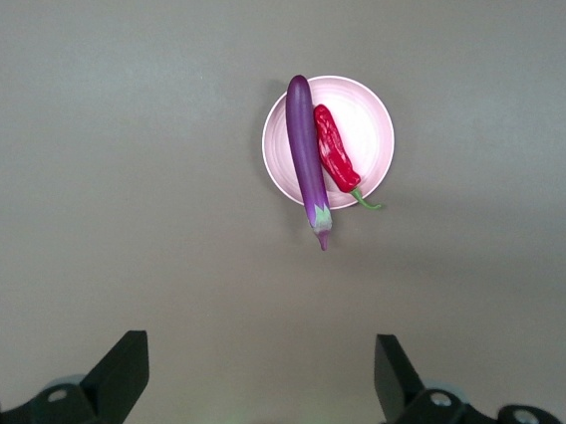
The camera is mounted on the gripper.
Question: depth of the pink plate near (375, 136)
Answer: approx. 592 millimetres

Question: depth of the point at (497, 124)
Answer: approx. 599 millimetres

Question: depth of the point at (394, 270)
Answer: approx. 645 millimetres

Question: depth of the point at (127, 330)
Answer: approx. 661 millimetres

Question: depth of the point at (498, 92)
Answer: approx. 590 millimetres

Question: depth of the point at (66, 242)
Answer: approx. 628 millimetres

